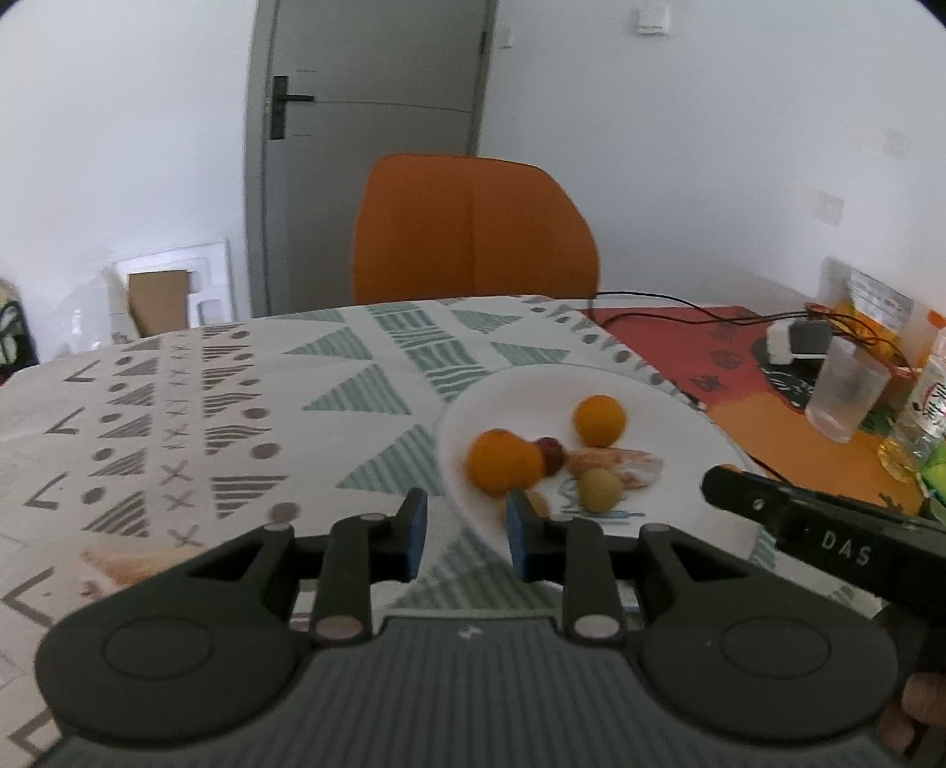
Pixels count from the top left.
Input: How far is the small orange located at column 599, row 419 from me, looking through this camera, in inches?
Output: I'd estimate 11.5 inches.
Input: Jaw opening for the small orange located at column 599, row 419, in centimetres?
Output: About 3.7 centimetres across.
